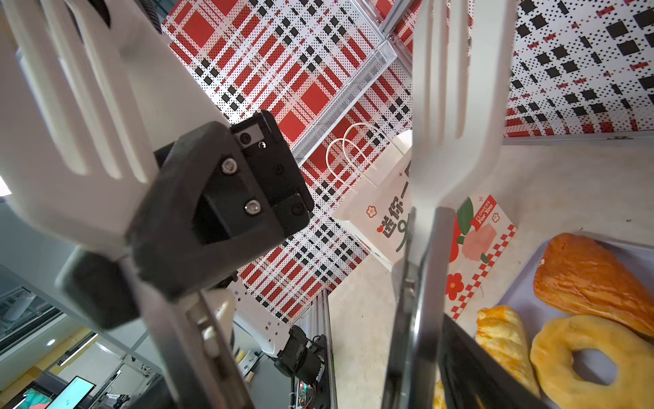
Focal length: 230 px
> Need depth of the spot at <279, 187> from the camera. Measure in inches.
5.4 in.
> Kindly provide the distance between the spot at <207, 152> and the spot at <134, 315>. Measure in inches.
2.3 in.
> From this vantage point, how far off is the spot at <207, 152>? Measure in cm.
9.2 cm.
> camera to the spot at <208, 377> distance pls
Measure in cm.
6.0 cm.
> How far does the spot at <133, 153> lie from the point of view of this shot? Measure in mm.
69 mm.
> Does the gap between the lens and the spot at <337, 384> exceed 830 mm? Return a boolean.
False
